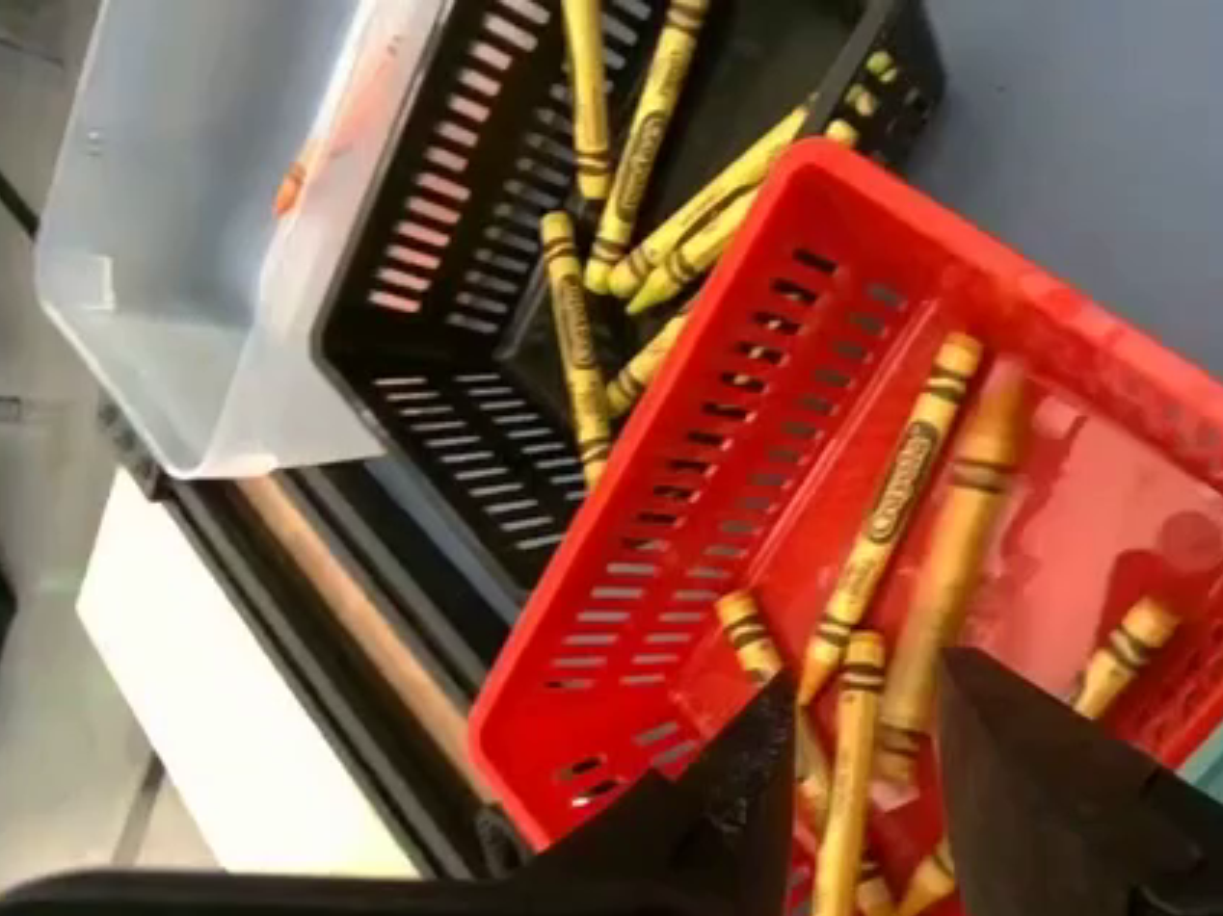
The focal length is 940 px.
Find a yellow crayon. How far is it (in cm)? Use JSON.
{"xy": [961, 351], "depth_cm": 19.5}
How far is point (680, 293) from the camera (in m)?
0.24
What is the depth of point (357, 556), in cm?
30.2
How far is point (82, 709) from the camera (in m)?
2.35
